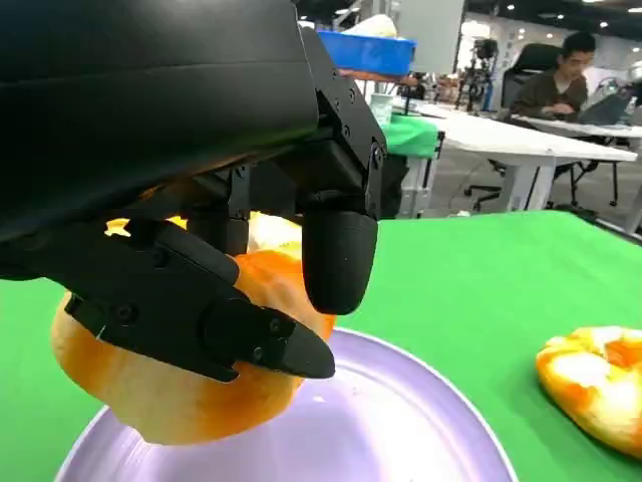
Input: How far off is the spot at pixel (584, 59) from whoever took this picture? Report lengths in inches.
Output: 90.8 in
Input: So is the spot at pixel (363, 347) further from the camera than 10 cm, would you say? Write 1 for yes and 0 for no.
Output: 1
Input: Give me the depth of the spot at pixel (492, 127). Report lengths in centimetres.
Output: 131.3 cm
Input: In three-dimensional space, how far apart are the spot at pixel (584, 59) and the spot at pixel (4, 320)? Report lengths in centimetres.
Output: 291.3 cm
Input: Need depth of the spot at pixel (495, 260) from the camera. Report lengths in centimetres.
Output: 45.6 cm
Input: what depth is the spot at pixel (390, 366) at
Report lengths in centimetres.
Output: 24.8 cm
